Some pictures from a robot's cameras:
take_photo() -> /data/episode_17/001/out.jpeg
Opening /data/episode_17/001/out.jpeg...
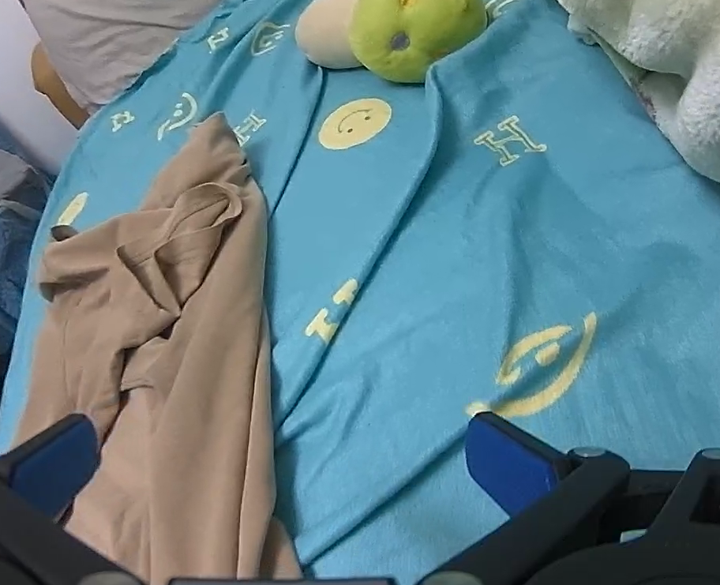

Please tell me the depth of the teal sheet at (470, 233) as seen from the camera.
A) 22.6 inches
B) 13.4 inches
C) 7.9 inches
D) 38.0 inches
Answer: B) 13.4 inches
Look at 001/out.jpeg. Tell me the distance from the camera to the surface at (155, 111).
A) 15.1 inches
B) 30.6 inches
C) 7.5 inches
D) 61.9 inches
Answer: B) 30.6 inches
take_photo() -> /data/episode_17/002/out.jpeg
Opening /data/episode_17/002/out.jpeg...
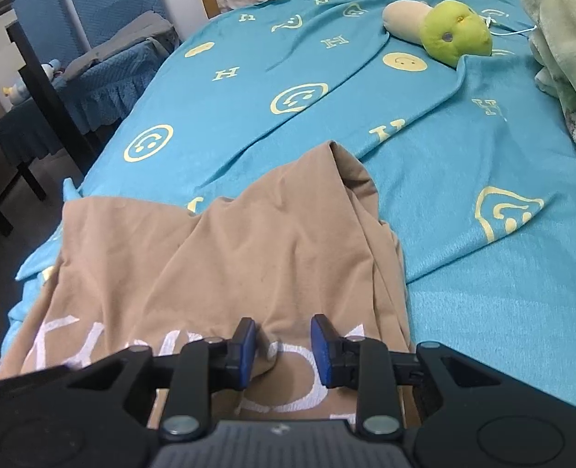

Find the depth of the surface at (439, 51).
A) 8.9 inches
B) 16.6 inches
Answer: B) 16.6 inches
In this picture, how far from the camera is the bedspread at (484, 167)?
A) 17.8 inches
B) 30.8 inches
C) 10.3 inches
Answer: C) 10.3 inches
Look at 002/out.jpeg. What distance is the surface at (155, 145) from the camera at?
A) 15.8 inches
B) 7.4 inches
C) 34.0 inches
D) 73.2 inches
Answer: A) 15.8 inches
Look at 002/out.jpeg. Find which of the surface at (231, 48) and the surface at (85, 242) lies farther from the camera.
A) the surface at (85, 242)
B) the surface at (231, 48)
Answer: B) the surface at (231, 48)
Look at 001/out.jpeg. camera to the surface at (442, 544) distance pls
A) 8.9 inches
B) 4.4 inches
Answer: A) 8.9 inches
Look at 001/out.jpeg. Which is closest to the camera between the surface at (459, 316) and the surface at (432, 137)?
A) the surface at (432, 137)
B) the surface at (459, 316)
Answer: B) the surface at (459, 316)
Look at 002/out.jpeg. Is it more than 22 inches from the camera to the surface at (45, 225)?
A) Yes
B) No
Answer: A) Yes
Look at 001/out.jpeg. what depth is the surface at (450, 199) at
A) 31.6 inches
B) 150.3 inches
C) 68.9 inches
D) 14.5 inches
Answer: D) 14.5 inches
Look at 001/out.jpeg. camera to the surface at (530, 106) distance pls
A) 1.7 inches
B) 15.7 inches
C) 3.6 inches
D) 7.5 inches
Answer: B) 15.7 inches
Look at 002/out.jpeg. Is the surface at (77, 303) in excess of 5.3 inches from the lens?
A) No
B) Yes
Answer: B) Yes
